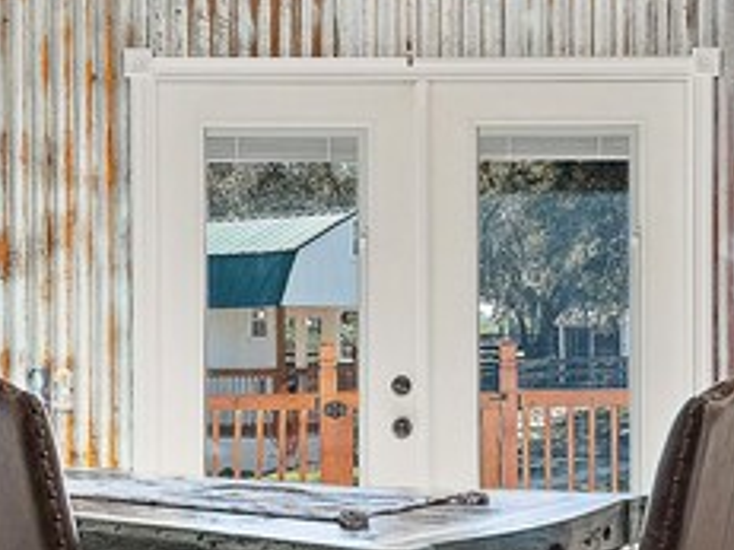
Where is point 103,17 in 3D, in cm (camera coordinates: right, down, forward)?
(-88, -86, 568)

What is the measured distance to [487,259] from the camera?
562 cm

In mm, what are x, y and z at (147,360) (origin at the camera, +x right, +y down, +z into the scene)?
(-731, 288, 5607)

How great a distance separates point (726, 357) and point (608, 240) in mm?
553

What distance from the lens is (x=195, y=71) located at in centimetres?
561

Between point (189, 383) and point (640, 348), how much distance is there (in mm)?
1516

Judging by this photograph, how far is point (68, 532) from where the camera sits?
3029 millimetres

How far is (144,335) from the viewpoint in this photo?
18.4 feet

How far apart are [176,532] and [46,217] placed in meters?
2.61

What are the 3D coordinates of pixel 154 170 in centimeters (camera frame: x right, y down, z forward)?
(-71, -35, 563)

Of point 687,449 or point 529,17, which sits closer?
point 687,449

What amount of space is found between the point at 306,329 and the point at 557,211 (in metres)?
0.93

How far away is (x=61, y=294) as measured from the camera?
564 cm

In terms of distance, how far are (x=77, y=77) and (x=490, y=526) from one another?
290cm

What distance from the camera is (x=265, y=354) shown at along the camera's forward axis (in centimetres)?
563

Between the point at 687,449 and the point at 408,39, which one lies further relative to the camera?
the point at 408,39

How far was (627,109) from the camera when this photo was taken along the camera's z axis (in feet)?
18.3

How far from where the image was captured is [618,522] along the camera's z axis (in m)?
3.66

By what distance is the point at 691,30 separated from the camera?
558 centimetres

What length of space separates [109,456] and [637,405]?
1.78 metres
